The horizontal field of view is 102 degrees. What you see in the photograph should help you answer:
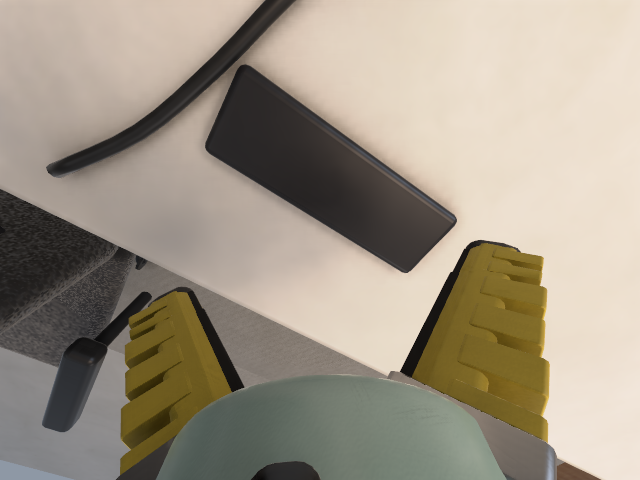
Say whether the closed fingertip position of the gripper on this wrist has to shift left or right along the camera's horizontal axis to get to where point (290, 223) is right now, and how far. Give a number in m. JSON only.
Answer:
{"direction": "left", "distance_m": 0.027}

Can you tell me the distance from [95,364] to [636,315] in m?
0.681

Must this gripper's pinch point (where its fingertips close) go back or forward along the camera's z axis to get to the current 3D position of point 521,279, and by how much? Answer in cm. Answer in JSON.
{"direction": "back", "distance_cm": 3.7}

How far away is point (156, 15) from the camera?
0.148 meters

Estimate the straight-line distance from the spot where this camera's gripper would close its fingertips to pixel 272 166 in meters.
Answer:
0.099

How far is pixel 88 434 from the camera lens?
1.675m

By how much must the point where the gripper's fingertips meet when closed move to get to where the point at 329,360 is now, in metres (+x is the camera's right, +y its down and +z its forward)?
(0.045, 0.589, 1.204)

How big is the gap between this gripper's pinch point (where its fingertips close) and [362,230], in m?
0.088

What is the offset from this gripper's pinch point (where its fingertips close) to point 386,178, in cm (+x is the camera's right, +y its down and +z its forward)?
(4.2, -6.5, 6.0)

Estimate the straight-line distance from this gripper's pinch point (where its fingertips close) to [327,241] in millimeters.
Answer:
98

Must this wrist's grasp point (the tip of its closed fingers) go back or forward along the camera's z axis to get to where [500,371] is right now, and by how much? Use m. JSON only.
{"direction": "back", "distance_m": 0.062}

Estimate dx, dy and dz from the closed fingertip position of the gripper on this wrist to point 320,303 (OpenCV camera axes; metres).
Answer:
(-0.003, 0.035, 0.123)

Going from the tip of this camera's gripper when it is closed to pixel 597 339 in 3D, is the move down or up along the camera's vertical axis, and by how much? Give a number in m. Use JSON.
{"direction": "down", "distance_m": 0.074}

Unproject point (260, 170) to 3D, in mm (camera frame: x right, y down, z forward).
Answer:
(-40, -47, 174)

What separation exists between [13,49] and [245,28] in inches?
5.67

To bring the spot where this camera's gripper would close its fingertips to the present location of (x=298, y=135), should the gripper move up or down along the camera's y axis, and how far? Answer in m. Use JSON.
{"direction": "up", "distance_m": 0.090}

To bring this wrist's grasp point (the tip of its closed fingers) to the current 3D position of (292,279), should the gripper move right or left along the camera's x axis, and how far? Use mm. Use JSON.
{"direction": "left", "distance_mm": 27}

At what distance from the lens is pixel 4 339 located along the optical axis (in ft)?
1.881

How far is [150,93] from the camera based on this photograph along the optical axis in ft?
0.543

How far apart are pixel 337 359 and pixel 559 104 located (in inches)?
52.92
